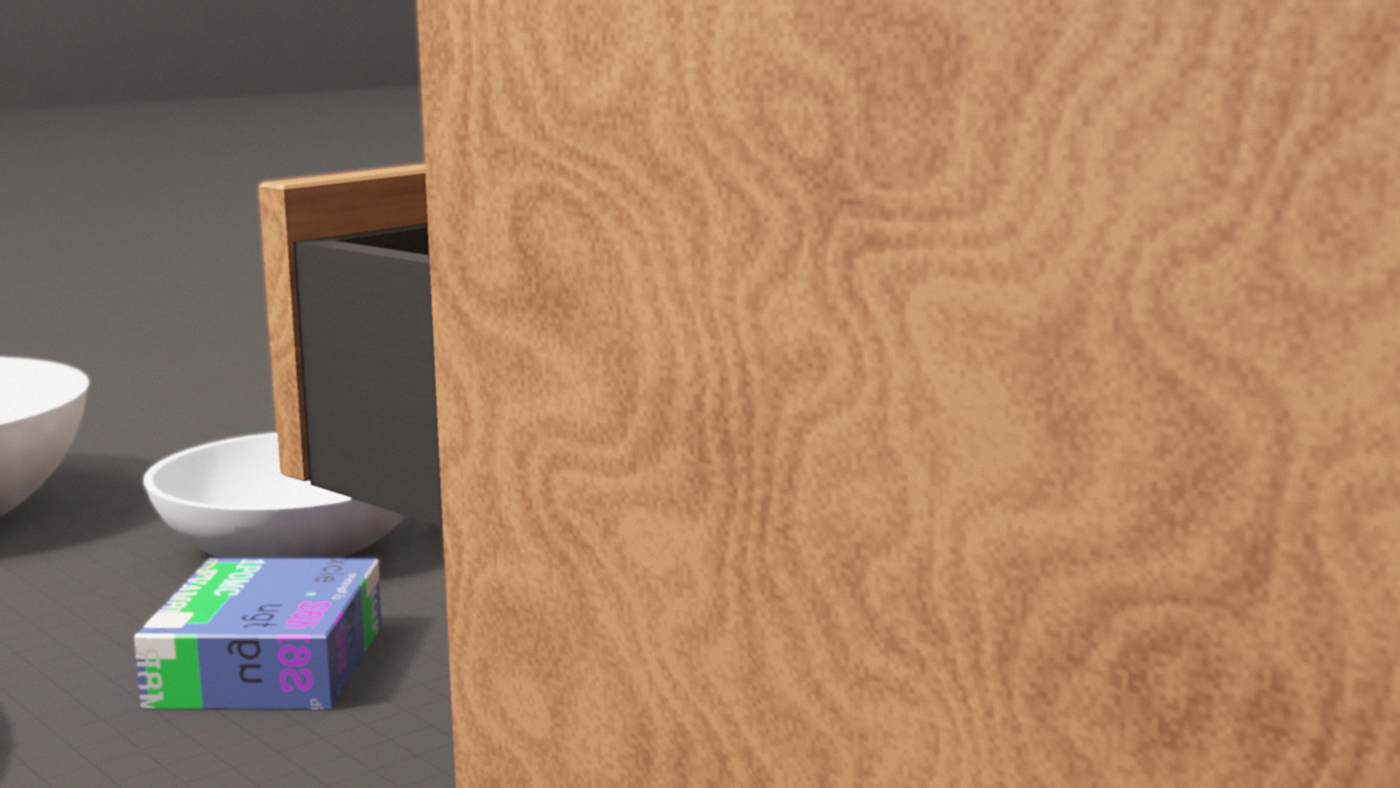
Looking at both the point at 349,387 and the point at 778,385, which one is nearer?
the point at 778,385

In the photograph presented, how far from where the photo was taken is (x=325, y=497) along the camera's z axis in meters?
0.85

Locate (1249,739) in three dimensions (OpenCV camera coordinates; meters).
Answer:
(0.093, 0.058, 0.292)

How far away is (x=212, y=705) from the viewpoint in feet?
2.08

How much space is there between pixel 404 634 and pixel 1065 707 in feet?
1.42

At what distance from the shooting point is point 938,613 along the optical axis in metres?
0.33

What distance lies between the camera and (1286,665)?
28.5 centimetres

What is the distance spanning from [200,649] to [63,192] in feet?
5.59

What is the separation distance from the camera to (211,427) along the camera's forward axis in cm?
103.3

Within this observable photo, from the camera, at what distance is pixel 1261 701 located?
0.949 ft

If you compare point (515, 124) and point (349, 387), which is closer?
point (515, 124)

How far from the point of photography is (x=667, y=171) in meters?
0.36

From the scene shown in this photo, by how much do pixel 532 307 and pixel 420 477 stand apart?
95 mm

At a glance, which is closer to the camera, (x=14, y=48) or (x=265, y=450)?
(x=265, y=450)

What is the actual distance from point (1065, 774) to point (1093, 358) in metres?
0.08

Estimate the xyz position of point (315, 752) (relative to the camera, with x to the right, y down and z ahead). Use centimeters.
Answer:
(-13.3, 12.4, 59.9)

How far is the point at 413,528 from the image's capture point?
84.0 cm
